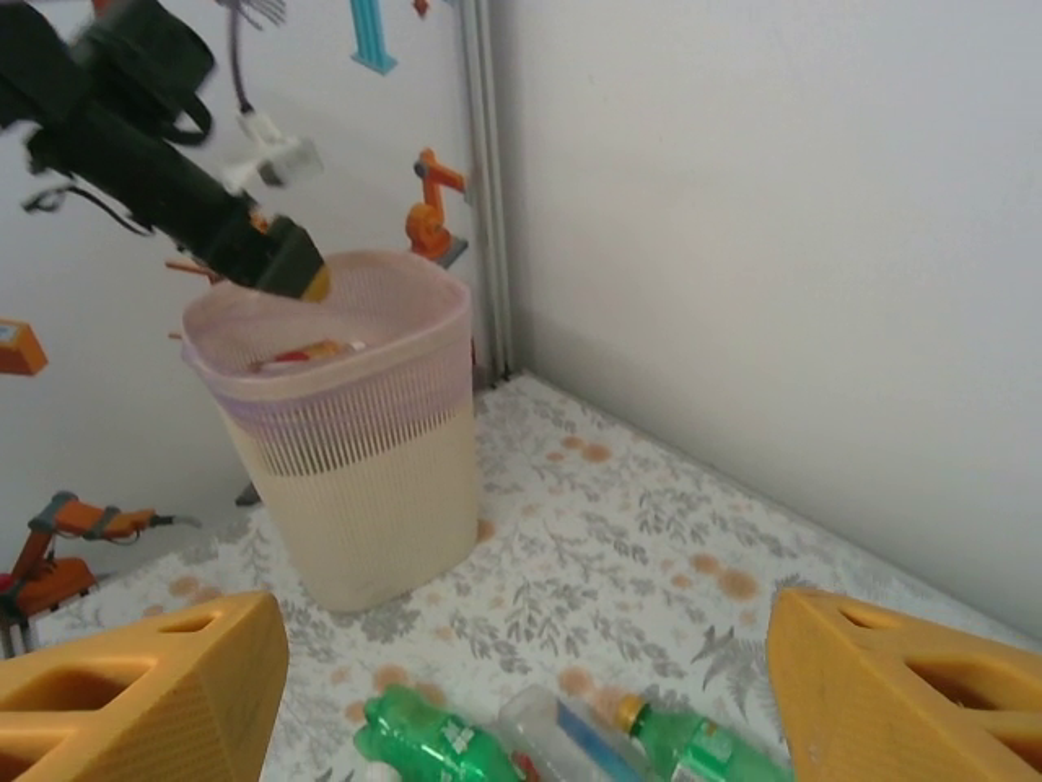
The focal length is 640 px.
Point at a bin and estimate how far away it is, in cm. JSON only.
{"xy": [350, 442], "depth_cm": 54.2}
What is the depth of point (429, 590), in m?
0.688
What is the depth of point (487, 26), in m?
0.831
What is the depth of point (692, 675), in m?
0.585
